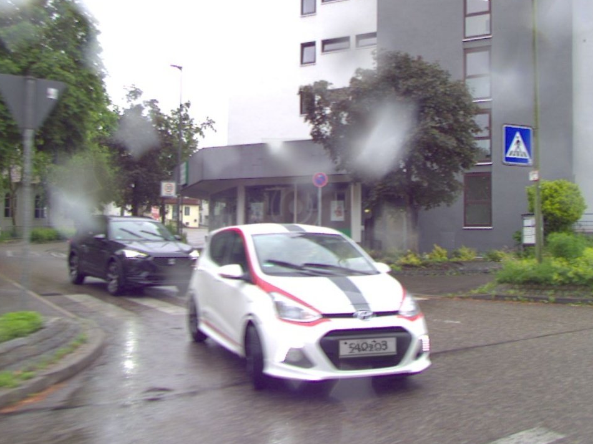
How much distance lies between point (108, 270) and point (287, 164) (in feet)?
45.7

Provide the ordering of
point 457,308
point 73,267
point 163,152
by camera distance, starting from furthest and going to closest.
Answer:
point 163,152
point 73,267
point 457,308

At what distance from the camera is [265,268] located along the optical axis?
7.36 meters

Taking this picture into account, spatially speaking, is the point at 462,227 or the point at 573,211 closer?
the point at 573,211

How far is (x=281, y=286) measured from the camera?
5.67 m

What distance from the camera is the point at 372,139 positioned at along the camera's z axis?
62.0 ft

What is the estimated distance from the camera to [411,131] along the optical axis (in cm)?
1883

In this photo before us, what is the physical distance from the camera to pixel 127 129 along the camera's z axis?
111ft

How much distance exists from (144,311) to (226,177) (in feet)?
56.7

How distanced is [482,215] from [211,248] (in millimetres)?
25217

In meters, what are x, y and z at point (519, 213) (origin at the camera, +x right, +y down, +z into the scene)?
(9.47, -0.33, 27.50)

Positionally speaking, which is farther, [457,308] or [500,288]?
[500,288]

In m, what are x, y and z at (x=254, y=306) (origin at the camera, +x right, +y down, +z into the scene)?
(-0.40, 0.76, 5.81)

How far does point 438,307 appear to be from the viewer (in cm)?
1105

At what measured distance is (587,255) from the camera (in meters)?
12.7

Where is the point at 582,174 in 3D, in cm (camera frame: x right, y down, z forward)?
(1191, -194, 2707)

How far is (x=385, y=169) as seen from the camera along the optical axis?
20152mm

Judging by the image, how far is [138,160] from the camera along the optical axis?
3617cm

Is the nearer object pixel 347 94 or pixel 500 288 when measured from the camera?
pixel 500 288

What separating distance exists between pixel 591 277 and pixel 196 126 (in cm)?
3556

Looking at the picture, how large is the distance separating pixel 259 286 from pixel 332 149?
1603 centimetres

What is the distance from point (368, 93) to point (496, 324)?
36.8 ft

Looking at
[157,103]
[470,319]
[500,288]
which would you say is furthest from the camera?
[157,103]
